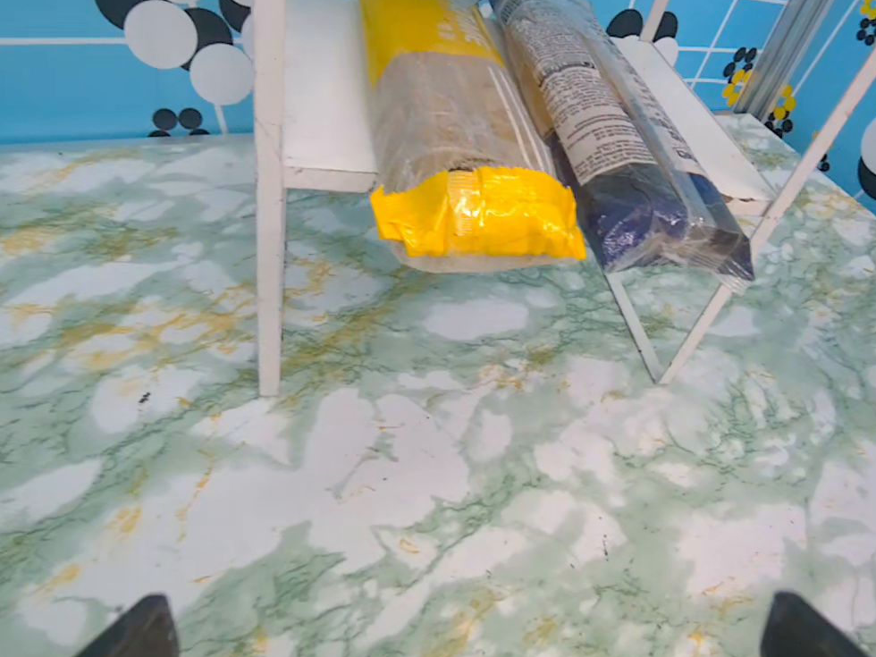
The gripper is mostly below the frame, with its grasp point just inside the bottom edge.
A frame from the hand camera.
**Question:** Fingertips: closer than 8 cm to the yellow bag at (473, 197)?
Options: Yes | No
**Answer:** No

